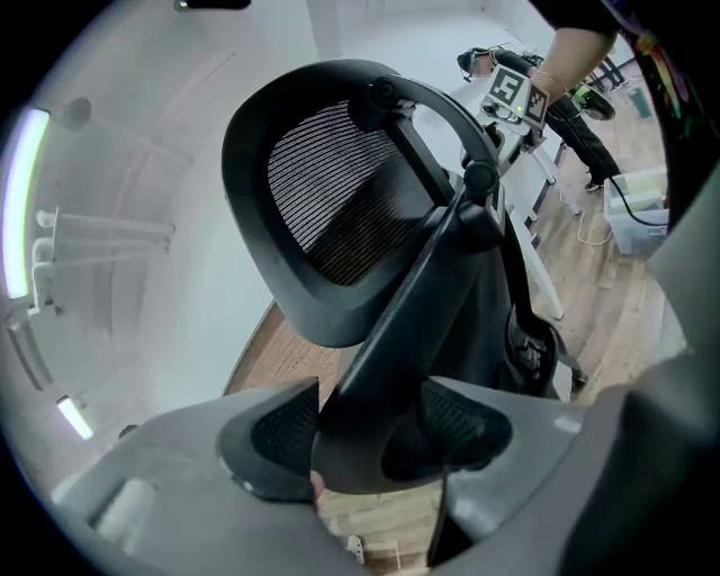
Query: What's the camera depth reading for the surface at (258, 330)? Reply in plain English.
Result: Roughly 1.30 m.
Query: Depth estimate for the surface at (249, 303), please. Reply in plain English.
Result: Close to 1.20 m.
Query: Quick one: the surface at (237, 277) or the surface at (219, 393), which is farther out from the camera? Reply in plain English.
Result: Looks like the surface at (219, 393).
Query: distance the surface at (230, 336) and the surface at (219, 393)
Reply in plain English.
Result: My estimate is 0.82 m.
